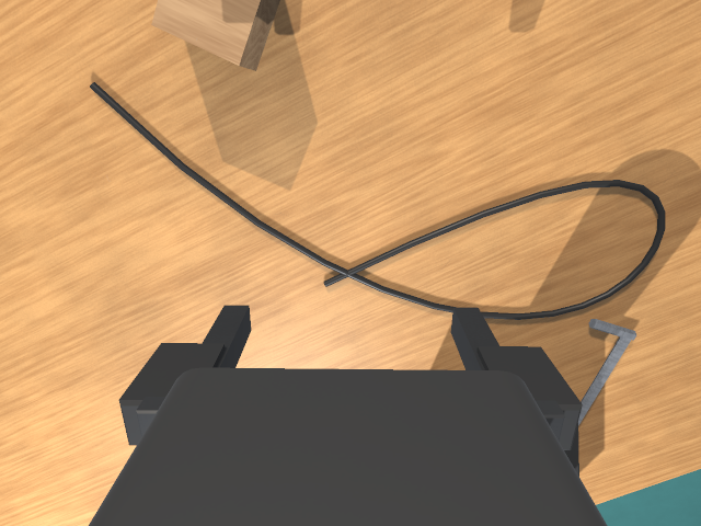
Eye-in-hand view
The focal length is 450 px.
Q1. Looking at this photo, what's the depth of pixel (409, 318)?
A1. Around 23.9 centimetres

Q2. The cube at (220, 26) closer than pixel (195, 279)?
A2. Yes

Q3. Checking: how far is the hex key at (608, 362) from my camera right now?
A3. Around 24.5 centimetres

Q4. What's the distance from my viewpoint to pixel (242, 106)?
A4. Around 20.2 centimetres

